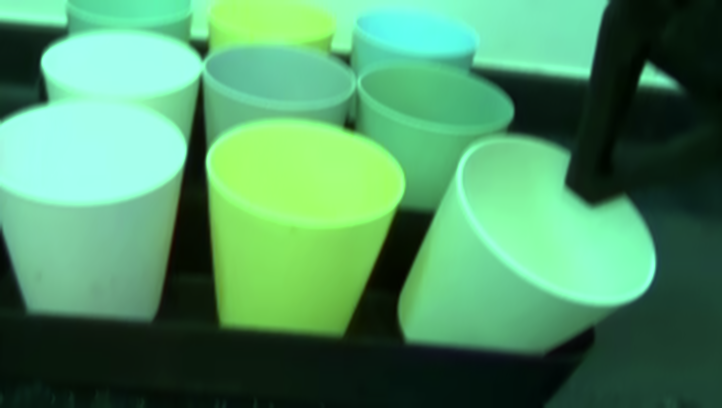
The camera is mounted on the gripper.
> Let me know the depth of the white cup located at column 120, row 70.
About 0.346 metres.
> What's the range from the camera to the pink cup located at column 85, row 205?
0.229 metres from the camera.
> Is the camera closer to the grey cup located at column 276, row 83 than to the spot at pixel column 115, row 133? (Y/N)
N.
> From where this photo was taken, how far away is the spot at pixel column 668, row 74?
The spot at pixel column 668, row 74 sits about 0.221 metres away.
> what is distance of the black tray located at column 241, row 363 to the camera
The depth is 0.268 metres.
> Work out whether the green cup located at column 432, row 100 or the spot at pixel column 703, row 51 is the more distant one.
The green cup located at column 432, row 100 lies farther out.
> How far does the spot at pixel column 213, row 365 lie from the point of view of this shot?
Maybe 0.268 metres.
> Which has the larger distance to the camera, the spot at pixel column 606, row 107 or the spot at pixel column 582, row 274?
Probably the spot at pixel column 582, row 274.
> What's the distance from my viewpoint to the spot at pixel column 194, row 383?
It's about 0.273 metres away.
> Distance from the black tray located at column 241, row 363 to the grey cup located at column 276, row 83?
I'd say 0.162 metres.
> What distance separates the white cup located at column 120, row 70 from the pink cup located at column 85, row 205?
I get 0.139 metres.
